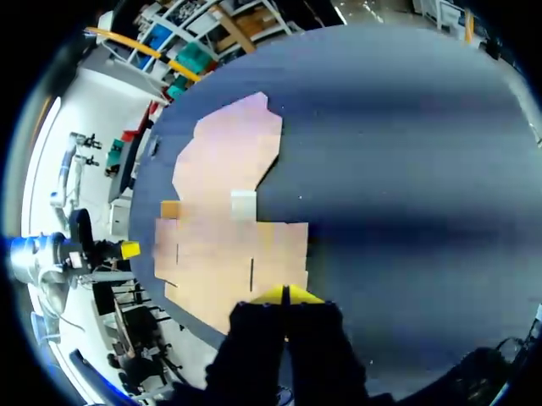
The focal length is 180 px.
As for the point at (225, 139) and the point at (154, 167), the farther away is the point at (154, 167).
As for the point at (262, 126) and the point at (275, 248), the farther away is the point at (262, 126).
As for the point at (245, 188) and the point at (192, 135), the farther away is the point at (192, 135).
